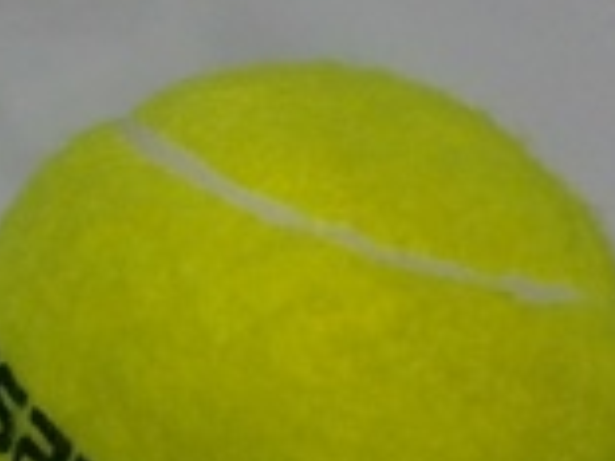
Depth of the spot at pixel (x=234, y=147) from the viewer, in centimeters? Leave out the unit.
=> 7.1
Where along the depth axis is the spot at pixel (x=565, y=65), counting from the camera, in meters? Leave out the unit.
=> 0.305
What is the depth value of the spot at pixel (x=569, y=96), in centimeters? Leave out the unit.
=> 30.2
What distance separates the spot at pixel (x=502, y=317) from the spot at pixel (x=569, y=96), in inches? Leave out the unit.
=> 9.9
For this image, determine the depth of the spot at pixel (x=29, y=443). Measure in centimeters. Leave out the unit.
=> 6.5
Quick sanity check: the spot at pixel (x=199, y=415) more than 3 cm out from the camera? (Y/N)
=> Y
